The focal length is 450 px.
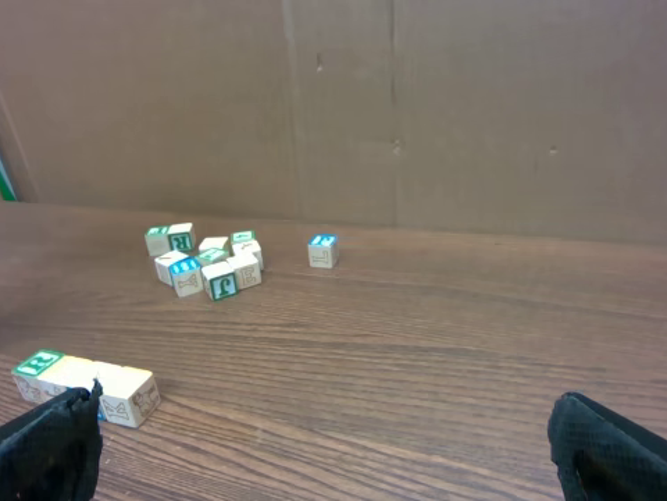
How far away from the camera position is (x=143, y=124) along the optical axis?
0.737 m

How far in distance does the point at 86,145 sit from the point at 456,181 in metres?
0.651

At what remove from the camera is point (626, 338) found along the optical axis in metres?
0.388

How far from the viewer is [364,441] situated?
315 millimetres

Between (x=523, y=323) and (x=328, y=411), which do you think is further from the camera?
(x=523, y=323)

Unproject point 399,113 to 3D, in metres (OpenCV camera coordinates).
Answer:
(0.084, -0.175, 0.575)

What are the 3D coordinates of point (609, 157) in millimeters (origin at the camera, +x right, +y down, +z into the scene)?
(316, -106, 511)

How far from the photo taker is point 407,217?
2.082 ft

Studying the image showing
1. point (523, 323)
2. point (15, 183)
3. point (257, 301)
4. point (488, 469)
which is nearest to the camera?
point (488, 469)

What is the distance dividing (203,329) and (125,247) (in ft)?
0.937

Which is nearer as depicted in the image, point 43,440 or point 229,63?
point 43,440

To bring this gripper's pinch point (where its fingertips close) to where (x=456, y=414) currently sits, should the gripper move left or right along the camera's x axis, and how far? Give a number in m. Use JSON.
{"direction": "right", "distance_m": 0.091}

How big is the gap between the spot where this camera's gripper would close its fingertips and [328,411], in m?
0.265

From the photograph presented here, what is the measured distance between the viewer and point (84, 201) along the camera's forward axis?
0.877m

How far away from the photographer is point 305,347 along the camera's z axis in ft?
1.366

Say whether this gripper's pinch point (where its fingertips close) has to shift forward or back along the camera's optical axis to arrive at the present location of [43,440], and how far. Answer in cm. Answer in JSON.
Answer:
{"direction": "back", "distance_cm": 1.9}

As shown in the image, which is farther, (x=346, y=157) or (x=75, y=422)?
(x=346, y=157)

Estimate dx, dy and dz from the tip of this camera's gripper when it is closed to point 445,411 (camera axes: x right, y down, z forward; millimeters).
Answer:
(83, 85, 239)

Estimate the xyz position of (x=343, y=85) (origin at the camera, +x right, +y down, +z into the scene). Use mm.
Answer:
(14, -214, 585)

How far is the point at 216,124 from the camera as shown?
2.244ft

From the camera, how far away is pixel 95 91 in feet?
2.444

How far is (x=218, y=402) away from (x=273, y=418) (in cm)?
5.1

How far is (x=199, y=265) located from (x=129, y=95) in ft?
1.245

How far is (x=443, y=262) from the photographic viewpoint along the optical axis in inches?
21.32

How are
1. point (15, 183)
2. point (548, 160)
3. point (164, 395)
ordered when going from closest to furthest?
point (164, 395)
point (548, 160)
point (15, 183)

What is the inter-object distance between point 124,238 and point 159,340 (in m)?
0.317
